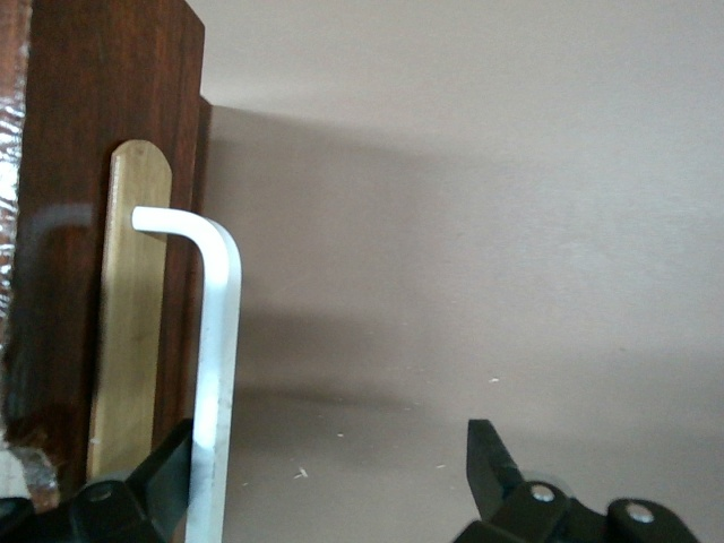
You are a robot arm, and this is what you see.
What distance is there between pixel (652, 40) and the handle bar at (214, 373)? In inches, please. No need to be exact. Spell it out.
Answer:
twelve inches
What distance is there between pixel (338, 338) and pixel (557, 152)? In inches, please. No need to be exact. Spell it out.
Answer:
seven inches
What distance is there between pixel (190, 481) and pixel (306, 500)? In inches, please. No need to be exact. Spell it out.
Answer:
seven inches
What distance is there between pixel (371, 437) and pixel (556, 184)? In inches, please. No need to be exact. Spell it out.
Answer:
eight inches
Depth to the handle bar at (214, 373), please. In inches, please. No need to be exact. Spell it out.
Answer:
five inches
